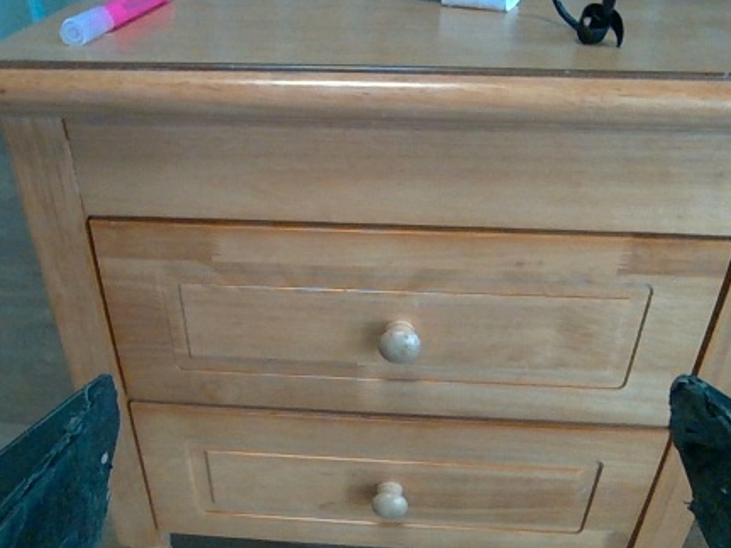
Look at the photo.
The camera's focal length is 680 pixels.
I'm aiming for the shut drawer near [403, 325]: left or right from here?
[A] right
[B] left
A
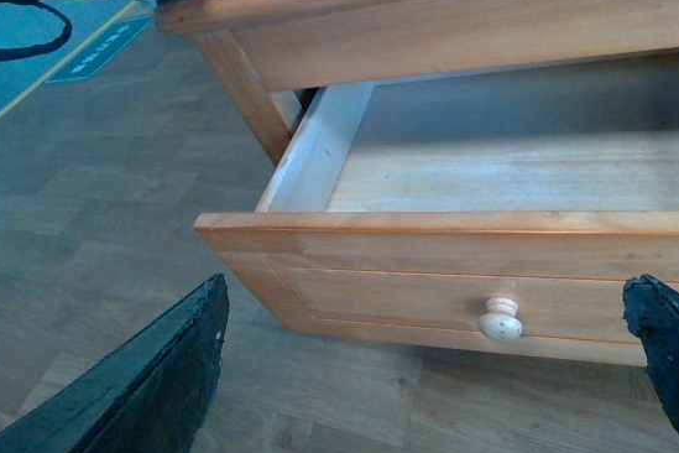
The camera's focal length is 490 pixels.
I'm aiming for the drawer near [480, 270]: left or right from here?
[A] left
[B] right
B
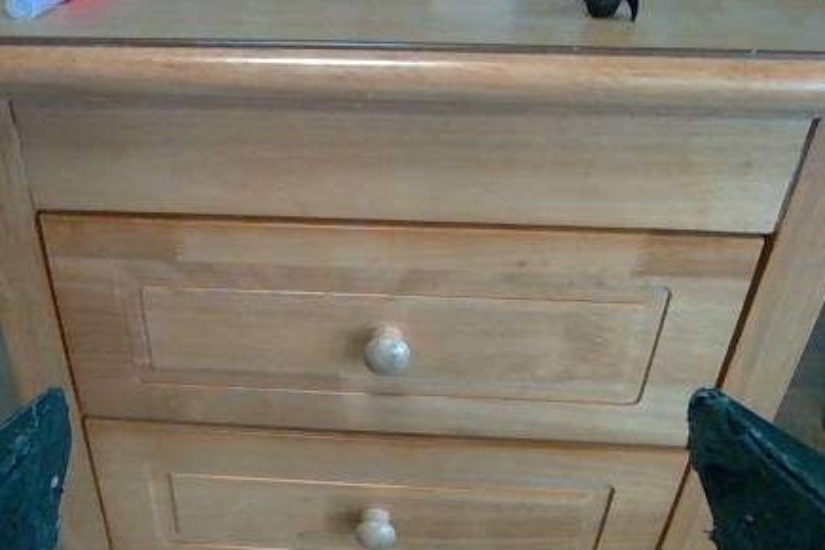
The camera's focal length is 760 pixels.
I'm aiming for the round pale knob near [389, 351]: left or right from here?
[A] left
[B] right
B
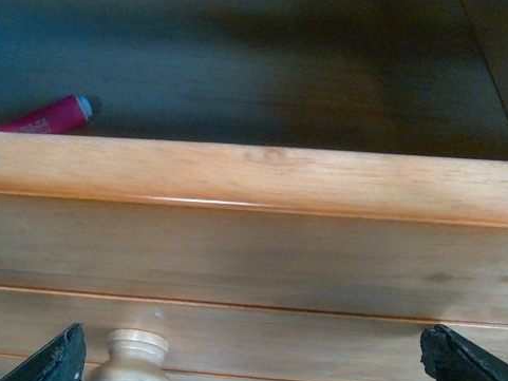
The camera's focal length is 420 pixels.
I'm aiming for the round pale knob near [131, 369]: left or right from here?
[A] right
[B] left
B
